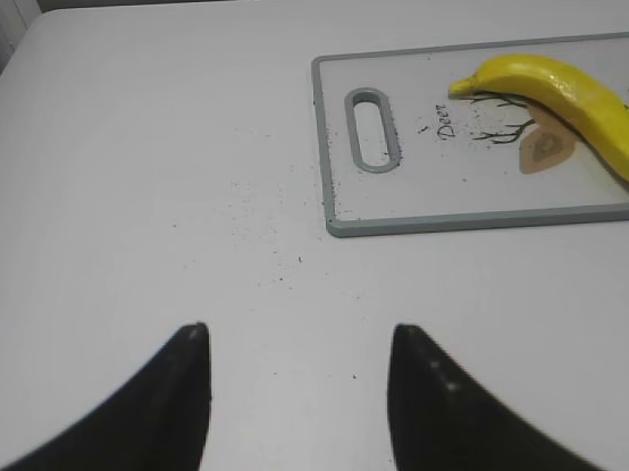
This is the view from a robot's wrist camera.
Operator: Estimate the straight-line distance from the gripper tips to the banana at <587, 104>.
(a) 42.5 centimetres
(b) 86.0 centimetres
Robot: a
